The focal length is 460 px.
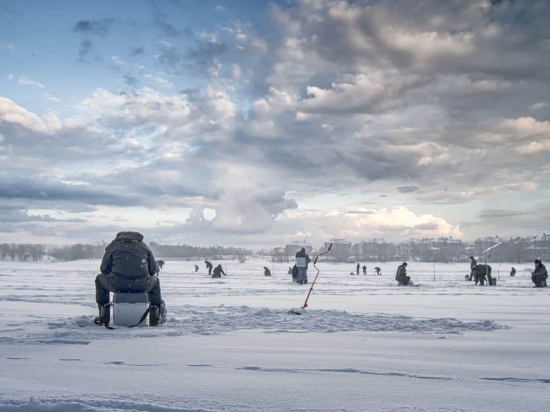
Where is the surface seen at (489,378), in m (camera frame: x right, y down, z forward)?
(2.07, 1.68, 4.53)

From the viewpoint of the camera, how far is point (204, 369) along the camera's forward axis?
190 inches

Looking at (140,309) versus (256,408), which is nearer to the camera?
(256,408)

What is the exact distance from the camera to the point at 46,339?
6583mm

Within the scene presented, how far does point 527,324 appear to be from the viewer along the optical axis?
8.61 m

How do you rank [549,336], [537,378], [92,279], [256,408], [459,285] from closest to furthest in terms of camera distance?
1. [256,408]
2. [537,378]
3. [549,336]
4. [459,285]
5. [92,279]

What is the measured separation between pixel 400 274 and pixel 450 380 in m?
24.1

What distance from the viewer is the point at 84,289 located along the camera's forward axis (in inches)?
833

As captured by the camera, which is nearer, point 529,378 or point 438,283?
point 529,378

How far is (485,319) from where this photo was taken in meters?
8.92

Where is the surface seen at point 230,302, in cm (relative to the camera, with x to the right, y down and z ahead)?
(-133, 288, 1366)

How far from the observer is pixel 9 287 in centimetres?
2046

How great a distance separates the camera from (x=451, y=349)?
6.07 m

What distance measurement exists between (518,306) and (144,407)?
1161cm

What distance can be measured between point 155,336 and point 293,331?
2.25 m

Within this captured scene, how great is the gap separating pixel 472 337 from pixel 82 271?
5293cm

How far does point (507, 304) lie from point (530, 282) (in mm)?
21961

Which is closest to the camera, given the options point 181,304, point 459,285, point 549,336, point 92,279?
point 549,336

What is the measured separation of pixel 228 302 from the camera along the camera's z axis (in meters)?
13.7

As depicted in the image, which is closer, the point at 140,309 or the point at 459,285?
the point at 140,309

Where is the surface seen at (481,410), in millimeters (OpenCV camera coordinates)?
(1584, 1574, 3600)

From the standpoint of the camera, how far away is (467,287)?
80.2 ft

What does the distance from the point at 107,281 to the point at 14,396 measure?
4.47 meters
